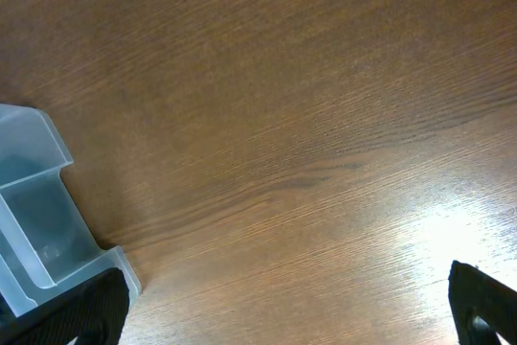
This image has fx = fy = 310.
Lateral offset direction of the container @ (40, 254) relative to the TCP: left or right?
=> To reach the container @ (40, 254), the hand has to go left.
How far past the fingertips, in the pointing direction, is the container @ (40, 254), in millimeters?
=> For the fingertips to be even with the container @ (40, 254), the arm must advance 135 mm.
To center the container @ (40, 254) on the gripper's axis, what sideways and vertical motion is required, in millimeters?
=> The in-plane displacement from the gripper axis to the container @ (40, 254) amounts to 200 mm left and 101 mm down.
